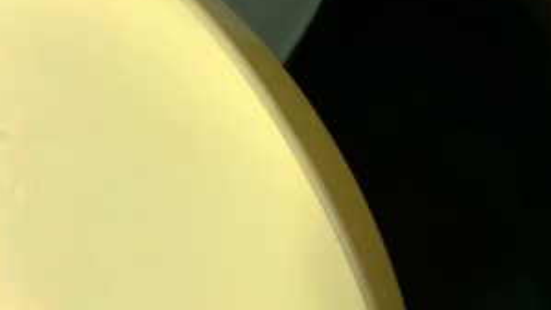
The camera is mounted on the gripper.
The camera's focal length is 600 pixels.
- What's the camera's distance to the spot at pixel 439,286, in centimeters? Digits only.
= 19.8
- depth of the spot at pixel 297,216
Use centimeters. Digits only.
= 10.8
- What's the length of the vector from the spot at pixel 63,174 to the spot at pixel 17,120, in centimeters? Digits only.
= 1.7
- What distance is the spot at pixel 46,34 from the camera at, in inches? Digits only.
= 5.4
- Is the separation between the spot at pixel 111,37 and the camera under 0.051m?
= No
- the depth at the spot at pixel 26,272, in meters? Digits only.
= 0.156
